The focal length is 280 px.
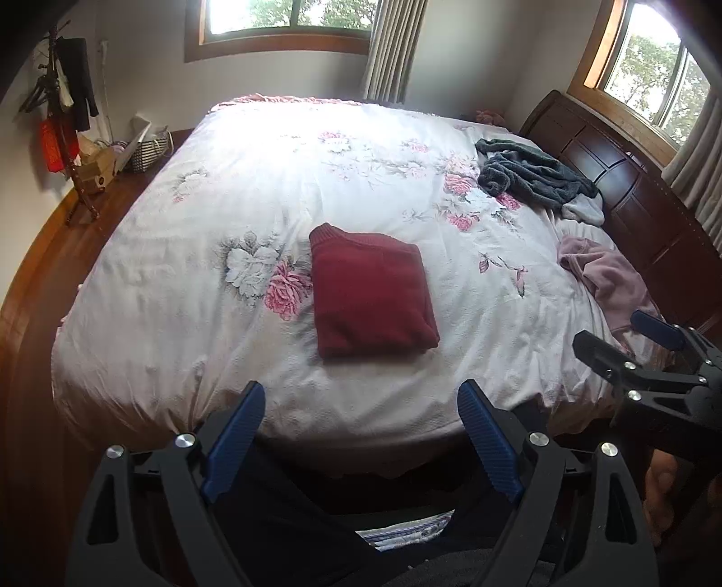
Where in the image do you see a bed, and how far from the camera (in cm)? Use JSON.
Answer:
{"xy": [180, 271], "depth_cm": 50.4}

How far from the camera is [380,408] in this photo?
1.441 ft

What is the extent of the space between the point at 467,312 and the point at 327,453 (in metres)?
0.41

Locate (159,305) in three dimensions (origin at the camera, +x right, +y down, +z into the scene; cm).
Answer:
(-40.8, 0.1, 44.8)

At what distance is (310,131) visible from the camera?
100.9 cm

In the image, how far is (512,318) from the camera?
0.59 m

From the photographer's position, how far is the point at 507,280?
2.148 ft

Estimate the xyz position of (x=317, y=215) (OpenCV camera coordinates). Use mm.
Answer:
(-116, -236, 695)

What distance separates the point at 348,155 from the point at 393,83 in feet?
3.74

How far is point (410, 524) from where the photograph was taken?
353 millimetres

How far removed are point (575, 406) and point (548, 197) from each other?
0.83 meters

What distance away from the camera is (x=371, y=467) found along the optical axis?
0.63 meters

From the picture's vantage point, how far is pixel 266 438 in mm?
411

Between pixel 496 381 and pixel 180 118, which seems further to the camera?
pixel 180 118

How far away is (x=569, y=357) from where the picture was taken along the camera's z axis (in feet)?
1.82

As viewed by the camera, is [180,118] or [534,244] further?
[180,118]

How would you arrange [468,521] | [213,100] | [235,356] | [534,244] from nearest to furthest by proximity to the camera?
1. [468,521]
2. [235,356]
3. [534,244]
4. [213,100]

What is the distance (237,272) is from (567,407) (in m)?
0.82
